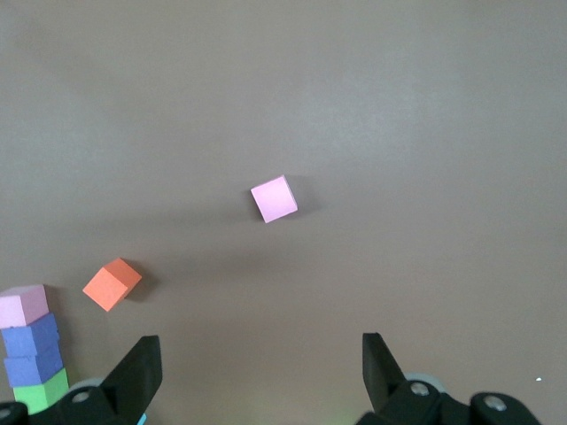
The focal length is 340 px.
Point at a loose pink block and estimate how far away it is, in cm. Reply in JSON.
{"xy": [275, 198], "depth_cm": 57.9}
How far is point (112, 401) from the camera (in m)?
0.111
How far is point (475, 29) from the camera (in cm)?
58.1
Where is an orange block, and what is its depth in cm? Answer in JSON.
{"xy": [112, 282], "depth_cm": 61.5}
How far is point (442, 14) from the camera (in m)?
0.580
